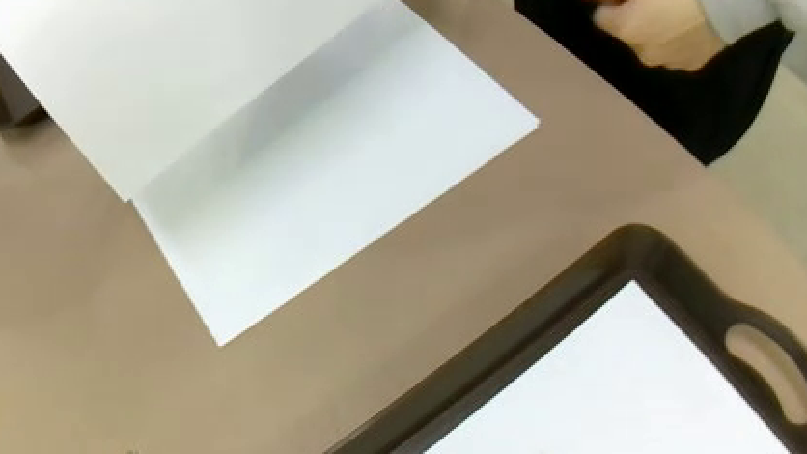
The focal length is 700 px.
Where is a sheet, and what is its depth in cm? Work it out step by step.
Location: (387, 116)
Edges: (174, 268), (466, 59)
Size in pixels = √((466 − 174)² + (268 − 59)²) = 359 px
Real size ≈ 29.4 cm
Distance from the camera = focal length × real size / size in pixels = 700 × 29.4 / 359 = 57.3 cm
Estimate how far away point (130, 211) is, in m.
0.563
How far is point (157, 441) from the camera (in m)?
0.474
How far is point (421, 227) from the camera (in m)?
0.503
